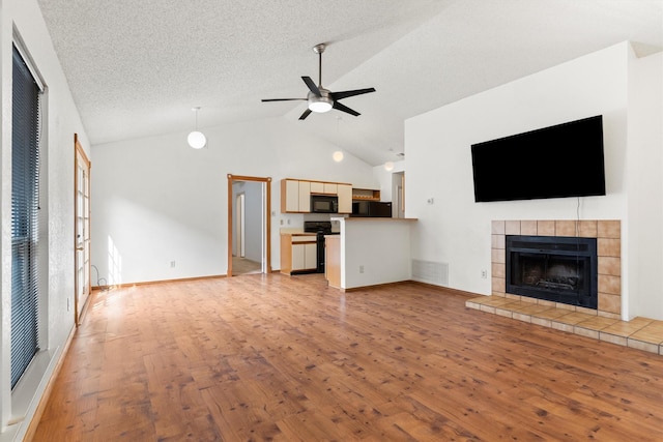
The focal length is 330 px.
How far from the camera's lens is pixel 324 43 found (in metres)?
3.57

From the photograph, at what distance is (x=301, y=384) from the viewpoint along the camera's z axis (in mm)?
2273

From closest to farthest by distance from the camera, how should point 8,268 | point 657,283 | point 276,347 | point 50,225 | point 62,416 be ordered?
point 8,268
point 62,416
point 50,225
point 276,347
point 657,283

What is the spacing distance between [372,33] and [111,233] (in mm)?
5139

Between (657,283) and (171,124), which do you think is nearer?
(657,283)

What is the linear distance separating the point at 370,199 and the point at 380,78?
4089 mm

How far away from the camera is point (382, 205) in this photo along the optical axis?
810 centimetres

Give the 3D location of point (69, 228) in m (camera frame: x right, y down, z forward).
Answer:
(-2.52, 0.07, 3.23)

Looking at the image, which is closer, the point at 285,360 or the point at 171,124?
the point at 285,360

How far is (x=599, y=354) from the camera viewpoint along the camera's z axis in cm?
278

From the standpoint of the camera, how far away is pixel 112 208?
18.6ft

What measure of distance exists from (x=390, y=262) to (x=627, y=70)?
150 inches

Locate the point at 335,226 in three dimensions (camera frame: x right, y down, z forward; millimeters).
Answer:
(87, 125, 8078)

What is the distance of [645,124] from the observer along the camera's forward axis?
11.5 feet

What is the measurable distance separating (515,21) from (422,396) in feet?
11.7

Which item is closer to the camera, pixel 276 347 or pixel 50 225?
pixel 50 225

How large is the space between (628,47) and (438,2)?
6.53 feet

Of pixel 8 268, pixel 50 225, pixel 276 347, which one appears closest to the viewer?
pixel 8 268

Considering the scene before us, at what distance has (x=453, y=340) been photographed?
3.11 meters

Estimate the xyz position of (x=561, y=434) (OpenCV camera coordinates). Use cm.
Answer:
(118, 110, 172)

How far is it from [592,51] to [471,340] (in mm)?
3320

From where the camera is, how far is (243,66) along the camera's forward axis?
11.8 feet

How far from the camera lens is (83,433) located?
176cm
